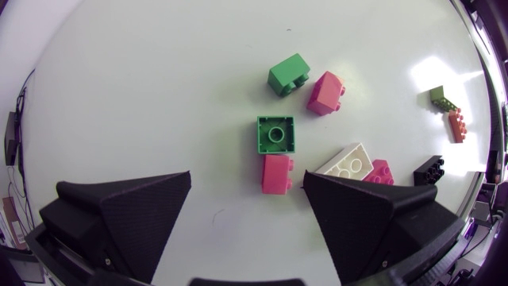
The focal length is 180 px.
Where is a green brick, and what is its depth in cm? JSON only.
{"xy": [275, 126], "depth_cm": 15.6}
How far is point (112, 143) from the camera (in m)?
0.179
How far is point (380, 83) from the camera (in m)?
0.167
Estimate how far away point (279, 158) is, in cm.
13.8
